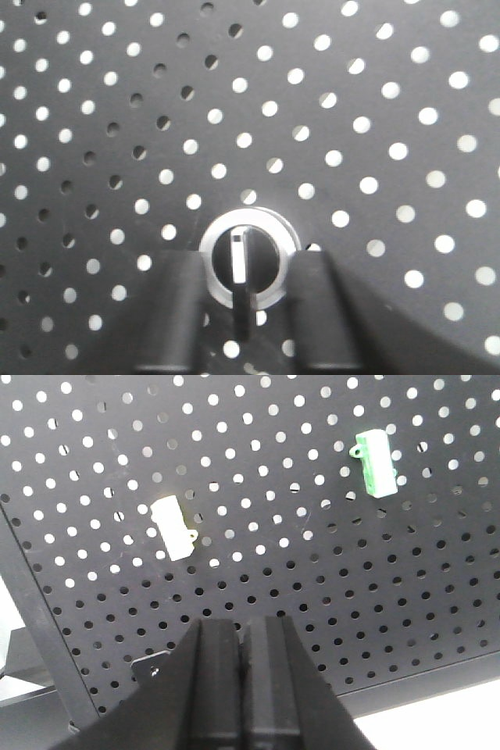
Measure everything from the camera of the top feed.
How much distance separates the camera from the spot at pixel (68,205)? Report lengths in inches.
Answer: Approximately 6.6 inches.
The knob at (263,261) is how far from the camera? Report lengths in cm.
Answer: Roughly 13.6 centimeters from the viewpoint.
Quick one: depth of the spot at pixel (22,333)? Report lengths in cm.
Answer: It's 16.5 centimeters away.
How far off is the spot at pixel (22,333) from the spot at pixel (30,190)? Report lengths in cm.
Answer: Straight line: 6.1 centimeters.
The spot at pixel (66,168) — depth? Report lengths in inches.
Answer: It's 6.6 inches away.
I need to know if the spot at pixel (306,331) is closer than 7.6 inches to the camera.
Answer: Yes
